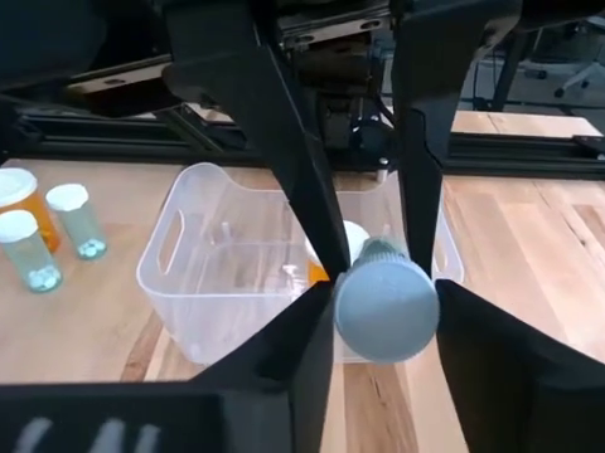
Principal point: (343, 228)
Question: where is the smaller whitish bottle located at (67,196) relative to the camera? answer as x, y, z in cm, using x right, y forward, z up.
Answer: (-21.6, 30.5, 2.2)

